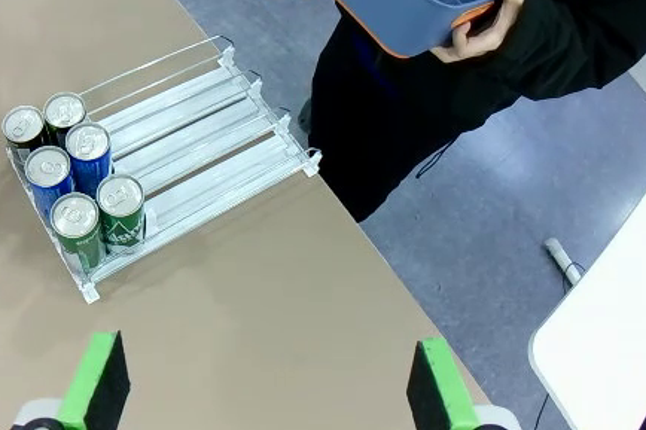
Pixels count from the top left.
Would the gripper need to open wider for the blue bin seen at (407, 18) than for the green can seen at (119, 194)? Answer in JSON.
Answer: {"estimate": "yes"}
If the image were mistakenly rotated a full 360 degrees, which side of centre would the blue can seen at (49, 179) land on, left or right? Answer in JSON.
Answer: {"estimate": "left"}
To push the blue can seen at (49, 179) aside, should the gripper travel along the left or right part of the frame? Answer in JSON.
Answer: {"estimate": "left"}
